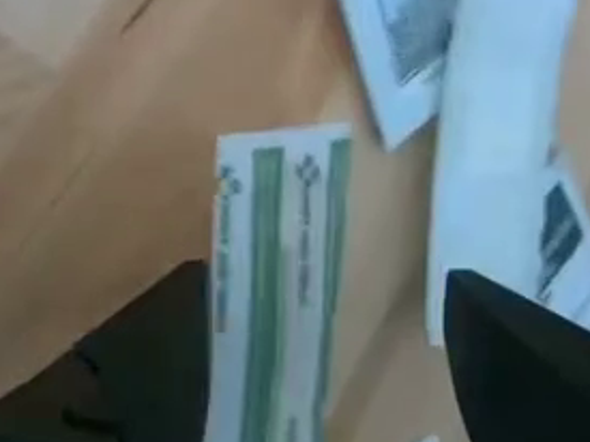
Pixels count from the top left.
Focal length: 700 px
> Which is at less depth: the spot at pixel <269, 192> or the spot at pixel <24, 222>? Tell me briefly.
Looks like the spot at pixel <24, 222>.
> Which is at less depth: the spot at pixel <518, 344> or the spot at pixel <443, 177>? Tell me briefly.
Looks like the spot at pixel <518, 344>.
> Which is at less depth: the spot at pixel <144, 89> or the spot at pixel <352, 228>? Tell me briefly.
Looks like the spot at pixel <144, 89>.
> What's the z-distance of the spot at pixel <277, 97> from the camera? Give it in cm. Round it. Tell me briefly.
That's 12 cm.
> what's the real distance the spot at pixel <269, 192> to the spot at pixel <144, 89>
Give it in cm. Round it. Tell me briefly.
Around 3 cm, point to point.
> what is distance between the spot at pixel <518, 344> and the spot at pixel <277, 97>
Give it in cm. Round it. Tell me briefly.
The distance is about 6 cm.
> Let me check the distance from the spot at pixel <352, 228> to the spot at pixel <443, 177>. Give it in cm. Round it. Tell me briefly.
approx 2 cm
